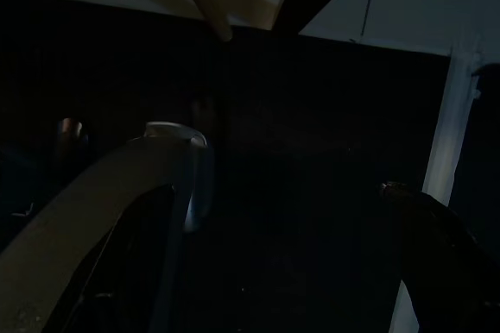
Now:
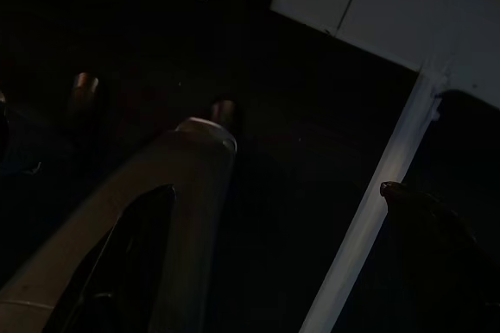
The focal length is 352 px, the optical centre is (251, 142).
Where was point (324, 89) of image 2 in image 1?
[362, 95]
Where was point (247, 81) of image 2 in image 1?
[287, 106]
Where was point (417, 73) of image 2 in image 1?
[449, 58]
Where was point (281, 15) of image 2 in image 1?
[305, 36]
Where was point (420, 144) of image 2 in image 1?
[468, 124]
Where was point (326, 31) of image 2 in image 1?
[352, 40]
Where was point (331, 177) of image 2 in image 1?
[388, 177]
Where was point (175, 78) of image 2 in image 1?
[219, 121]
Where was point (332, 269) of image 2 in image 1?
hidden
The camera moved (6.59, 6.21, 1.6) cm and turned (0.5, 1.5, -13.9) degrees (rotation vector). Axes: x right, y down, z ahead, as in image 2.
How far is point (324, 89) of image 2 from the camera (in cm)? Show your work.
In image 1: (362, 95)
Lens distortion: small
Without the rotation = (362, 95) rotated by (-0.5, -1.5, 13.9) degrees = (360, 125)
Shift in x = 360 - 324 = 36 px
Pixels from centre = 360 - 251 = 109 px
Depth = (focal length * move right - pixels from centre * move ahead) / shift = (352 * 6.59 - 109 * 1.6) / 36 = (2319.68 - 174.4) / 36 = 2145.28 / 36 = 59.6 cm
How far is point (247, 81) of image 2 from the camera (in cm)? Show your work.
In image 1: (287, 106)
Lens distortion: small
Without the rotation = (287, 106) rotated by (-0.5, -1.5, 13.9) degrees = (285, 118)
Shift in x = 285 - 247 = 38 px
Pixels from centre = 285 - 251 = 34 px
Depth = (focal length * move right - pixels from centre * move ahead) / shift = (352 * 6.59 - 34 * 1.6) / 38 = (2319.68 - 54.4) / 38 = 2265.28 / 38 = 59.6 cm
